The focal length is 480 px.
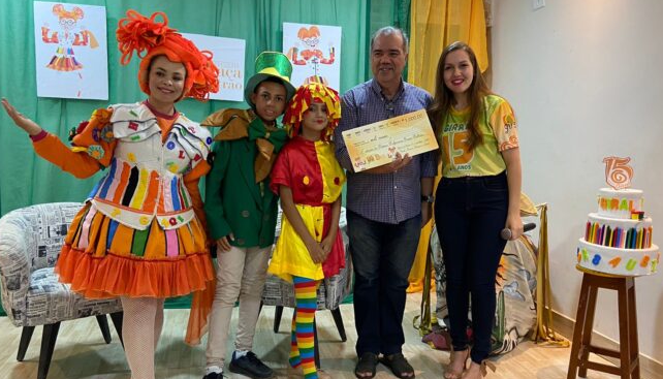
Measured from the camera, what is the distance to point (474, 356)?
208cm

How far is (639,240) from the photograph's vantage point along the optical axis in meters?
1.90

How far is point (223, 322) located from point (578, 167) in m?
1.98

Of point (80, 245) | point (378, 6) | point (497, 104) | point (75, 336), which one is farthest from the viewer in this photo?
point (378, 6)

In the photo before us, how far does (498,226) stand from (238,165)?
1071 mm

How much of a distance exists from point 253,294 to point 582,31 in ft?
7.07

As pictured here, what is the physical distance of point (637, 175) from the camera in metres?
2.21

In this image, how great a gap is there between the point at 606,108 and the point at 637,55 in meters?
0.28

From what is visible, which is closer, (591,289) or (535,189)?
(591,289)

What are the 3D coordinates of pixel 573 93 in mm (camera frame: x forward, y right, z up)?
(2603, 1310, 519)

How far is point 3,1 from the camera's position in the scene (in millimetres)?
2631

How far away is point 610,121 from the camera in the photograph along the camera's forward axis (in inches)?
92.8

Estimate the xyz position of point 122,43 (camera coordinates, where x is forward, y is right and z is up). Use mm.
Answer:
(1669, -717, 499)

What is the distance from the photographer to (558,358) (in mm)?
2382

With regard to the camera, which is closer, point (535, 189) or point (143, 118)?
point (143, 118)

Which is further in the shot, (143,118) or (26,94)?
(26,94)

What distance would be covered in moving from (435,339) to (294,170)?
50.4 inches

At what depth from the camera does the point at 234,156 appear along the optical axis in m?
1.84

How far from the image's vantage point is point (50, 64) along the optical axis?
106 inches

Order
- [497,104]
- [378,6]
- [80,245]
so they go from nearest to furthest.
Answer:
[80,245]
[497,104]
[378,6]

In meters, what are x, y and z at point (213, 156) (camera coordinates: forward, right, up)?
(1.85, -0.45, 0.13)

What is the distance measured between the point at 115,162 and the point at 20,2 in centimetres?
164

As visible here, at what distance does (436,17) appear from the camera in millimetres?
3160
